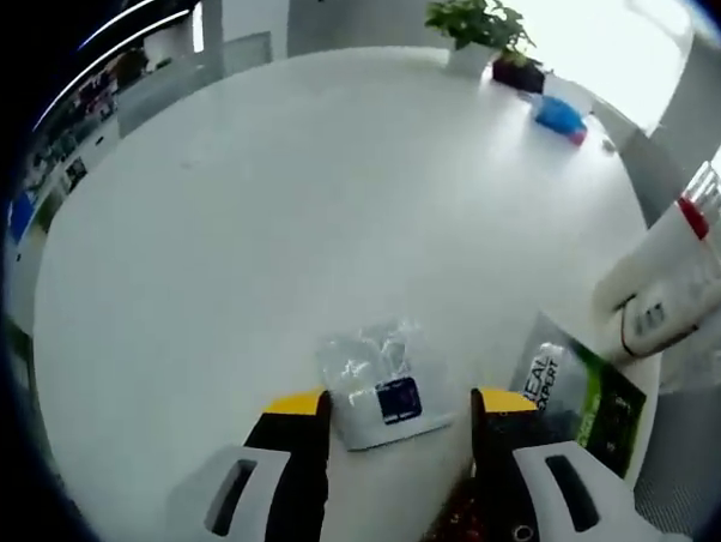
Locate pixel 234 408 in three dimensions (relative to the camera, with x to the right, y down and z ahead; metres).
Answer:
(-0.073, 0.074, 0.115)

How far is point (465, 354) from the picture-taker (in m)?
0.133

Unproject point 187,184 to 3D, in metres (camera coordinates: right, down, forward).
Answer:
(-0.196, -0.097, 0.223)

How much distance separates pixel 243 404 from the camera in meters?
0.116

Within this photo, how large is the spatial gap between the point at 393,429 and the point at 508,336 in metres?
0.092

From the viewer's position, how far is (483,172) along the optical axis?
234 millimetres

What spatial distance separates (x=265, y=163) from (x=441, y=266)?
0.199 m

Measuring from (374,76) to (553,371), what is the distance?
23.60 inches

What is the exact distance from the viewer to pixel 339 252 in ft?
0.561

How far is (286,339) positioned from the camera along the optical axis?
0.138 metres

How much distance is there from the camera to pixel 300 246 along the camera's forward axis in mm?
174

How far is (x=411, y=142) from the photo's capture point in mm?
258

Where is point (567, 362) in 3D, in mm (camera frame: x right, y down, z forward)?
(138, 61, 121)

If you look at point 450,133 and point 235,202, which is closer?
point 235,202

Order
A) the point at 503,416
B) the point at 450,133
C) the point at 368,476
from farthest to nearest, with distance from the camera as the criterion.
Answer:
1. the point at 450,133
2. the point at 368,476
3. the point at 503,416

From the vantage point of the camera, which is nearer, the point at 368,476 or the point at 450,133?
the point at 368,476

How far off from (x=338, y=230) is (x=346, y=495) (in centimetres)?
16.7

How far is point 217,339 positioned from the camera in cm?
13.6

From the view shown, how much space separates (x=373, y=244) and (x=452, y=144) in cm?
18.7

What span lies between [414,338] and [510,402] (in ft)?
0.229

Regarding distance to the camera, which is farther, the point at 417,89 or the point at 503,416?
the point at 417,89

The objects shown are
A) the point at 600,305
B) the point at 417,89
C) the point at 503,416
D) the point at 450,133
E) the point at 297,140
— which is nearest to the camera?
the point at 503,416

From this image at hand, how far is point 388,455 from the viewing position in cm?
10.3
